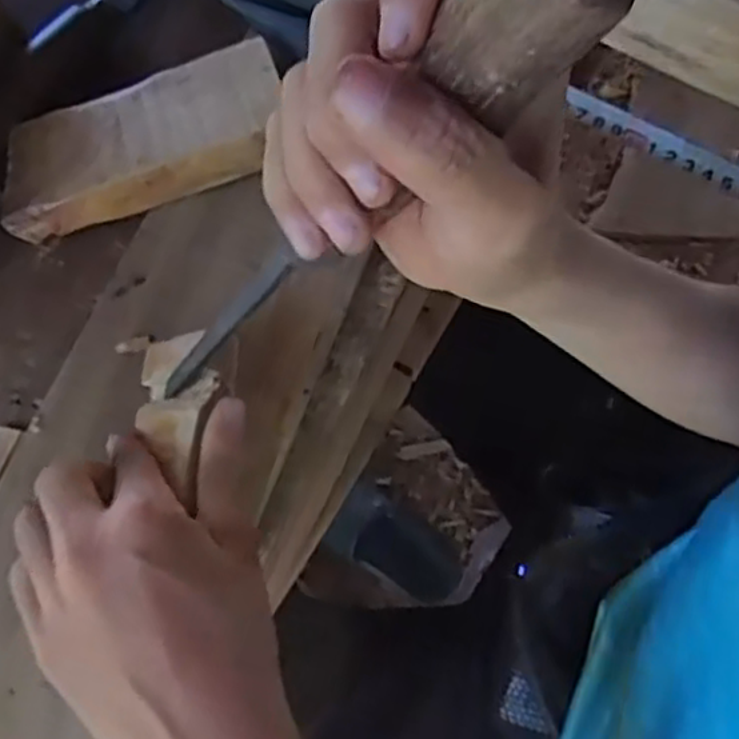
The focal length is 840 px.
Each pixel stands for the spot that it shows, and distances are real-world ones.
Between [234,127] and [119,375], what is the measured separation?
0.393ft

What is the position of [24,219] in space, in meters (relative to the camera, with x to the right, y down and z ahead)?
(-0.155, -0.068, 0.369)

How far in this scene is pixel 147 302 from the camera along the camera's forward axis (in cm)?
37.2

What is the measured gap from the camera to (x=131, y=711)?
25.9 centimetres

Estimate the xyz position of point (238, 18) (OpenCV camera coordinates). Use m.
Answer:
(-0.067, -0.179, 0.407)

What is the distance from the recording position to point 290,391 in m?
0.367

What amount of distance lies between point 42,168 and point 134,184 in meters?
0.046

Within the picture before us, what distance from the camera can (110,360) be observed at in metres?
0.361

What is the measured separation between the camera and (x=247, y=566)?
283 mm

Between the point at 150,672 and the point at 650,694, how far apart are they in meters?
0.201

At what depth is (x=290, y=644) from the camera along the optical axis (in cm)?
49.8

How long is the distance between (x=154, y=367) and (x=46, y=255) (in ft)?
0.318

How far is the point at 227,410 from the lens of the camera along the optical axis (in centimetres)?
31.4

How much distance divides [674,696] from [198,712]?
0.181 meters

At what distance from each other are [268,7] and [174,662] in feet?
0.982

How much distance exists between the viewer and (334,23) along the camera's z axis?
17.8 cm

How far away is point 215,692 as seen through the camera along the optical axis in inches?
10.25

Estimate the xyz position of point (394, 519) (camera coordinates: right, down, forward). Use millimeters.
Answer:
(29, 184, 1110)
